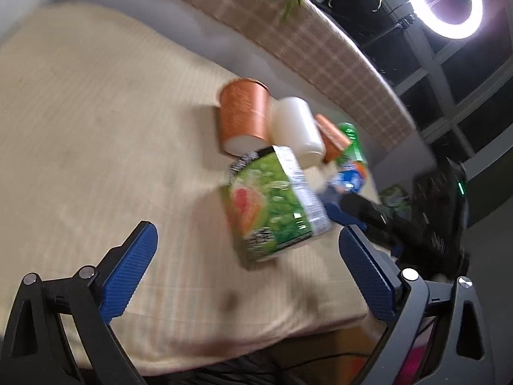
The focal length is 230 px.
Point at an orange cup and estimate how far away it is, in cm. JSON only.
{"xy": [244, 99], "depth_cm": 27.4}
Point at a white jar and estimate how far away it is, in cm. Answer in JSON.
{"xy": [293, 128], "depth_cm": 32.0}
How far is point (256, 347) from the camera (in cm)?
18.7
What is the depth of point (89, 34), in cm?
23.4
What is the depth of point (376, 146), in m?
0.641
